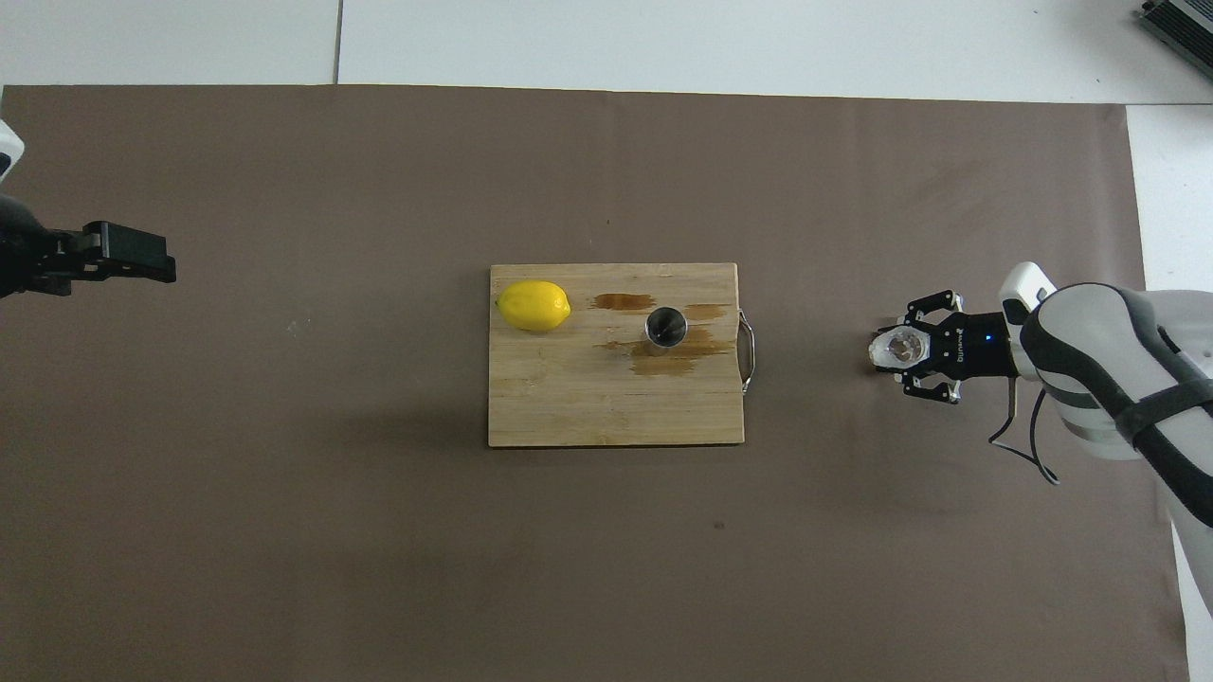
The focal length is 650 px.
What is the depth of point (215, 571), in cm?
82.3
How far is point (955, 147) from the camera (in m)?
0.929
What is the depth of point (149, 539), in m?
0.826
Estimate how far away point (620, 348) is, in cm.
86.2
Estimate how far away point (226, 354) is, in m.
0.867
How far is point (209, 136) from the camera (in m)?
0.925
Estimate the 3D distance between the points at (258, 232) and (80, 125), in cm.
31.6
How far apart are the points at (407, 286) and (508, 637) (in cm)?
47.8
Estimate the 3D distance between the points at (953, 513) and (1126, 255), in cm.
43.7
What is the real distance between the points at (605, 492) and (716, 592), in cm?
19.4
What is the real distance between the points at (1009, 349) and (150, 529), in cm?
106.7
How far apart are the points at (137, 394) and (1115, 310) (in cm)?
109.6
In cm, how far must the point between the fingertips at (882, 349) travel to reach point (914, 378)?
6.5
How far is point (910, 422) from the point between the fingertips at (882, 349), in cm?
10.4
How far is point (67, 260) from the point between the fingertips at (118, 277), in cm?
10.4
